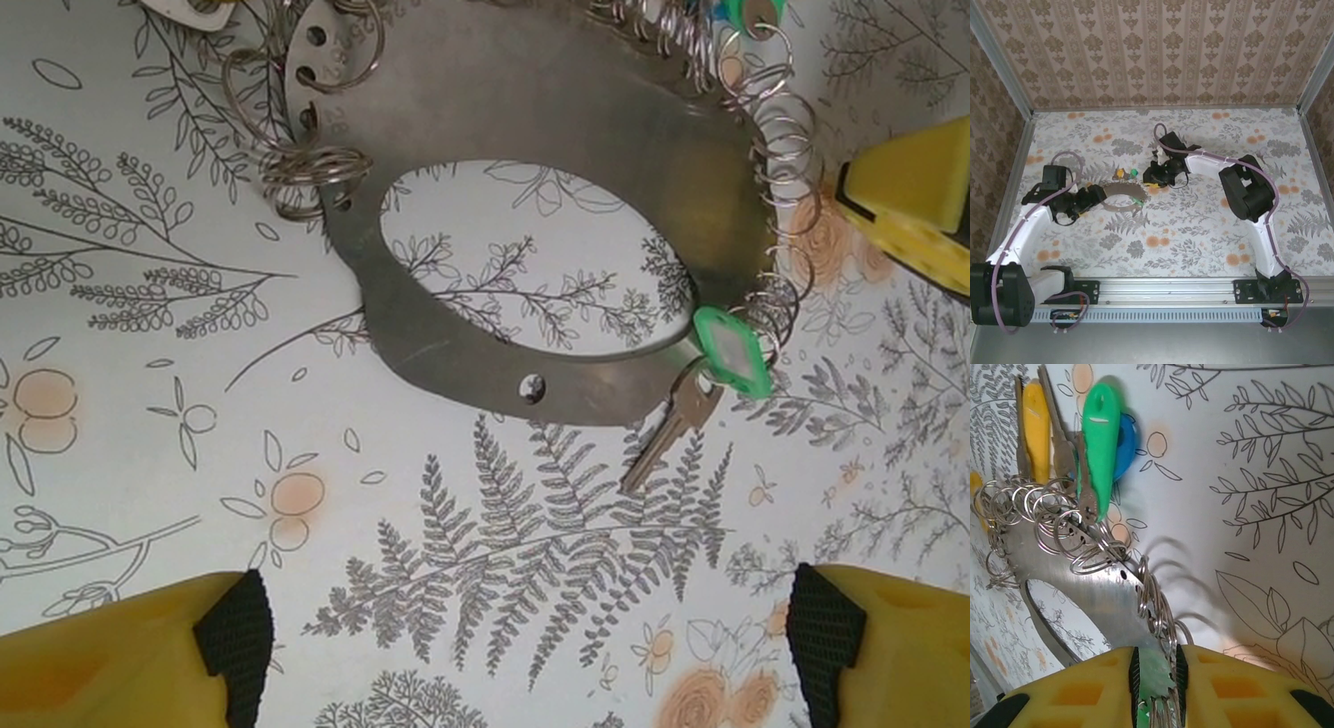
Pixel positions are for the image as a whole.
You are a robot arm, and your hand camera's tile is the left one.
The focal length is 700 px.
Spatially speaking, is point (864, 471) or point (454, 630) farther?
point (864, 471)

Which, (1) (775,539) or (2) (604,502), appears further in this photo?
(1) (775,539)

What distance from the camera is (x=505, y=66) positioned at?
0.583 ft

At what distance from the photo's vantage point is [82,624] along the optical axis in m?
0.078

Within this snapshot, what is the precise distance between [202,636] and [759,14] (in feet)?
0.725

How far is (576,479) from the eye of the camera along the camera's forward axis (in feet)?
0.715

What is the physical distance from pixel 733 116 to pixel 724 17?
31mm

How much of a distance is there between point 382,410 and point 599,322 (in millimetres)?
73

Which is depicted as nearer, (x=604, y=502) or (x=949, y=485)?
(x=604, y=502)

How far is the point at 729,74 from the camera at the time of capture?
0.717 ft

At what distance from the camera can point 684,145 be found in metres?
0.214

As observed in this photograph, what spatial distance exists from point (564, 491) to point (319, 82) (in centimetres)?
13.4

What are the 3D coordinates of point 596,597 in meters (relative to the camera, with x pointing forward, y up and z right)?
(0.232, -0.078, 0.037)

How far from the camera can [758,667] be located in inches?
11.45

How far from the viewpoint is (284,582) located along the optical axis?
0.175 m

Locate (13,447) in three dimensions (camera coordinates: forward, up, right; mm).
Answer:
(140, -16, -93)

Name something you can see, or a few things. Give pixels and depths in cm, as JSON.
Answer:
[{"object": "counter", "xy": [119, 450], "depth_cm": 15.0}]

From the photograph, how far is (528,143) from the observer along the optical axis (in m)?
0.186
